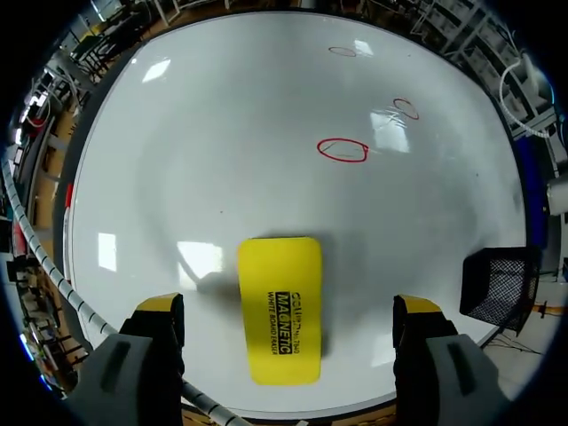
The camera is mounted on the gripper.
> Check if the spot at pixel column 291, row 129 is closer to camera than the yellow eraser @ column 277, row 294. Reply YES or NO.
NO
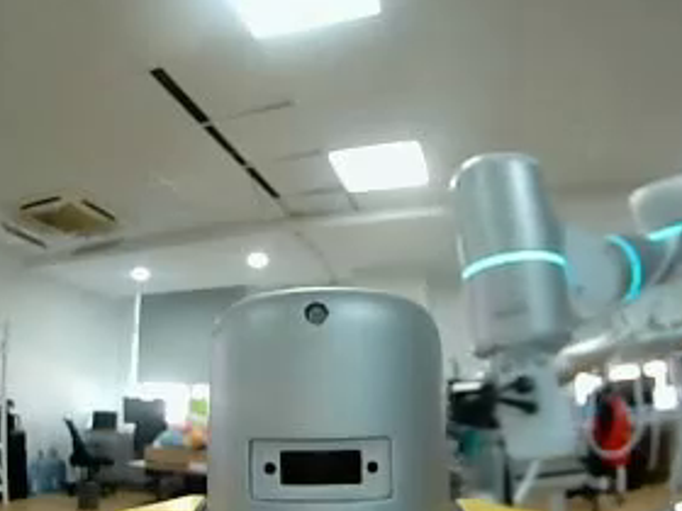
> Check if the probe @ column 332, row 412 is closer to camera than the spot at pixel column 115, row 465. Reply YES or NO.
YES
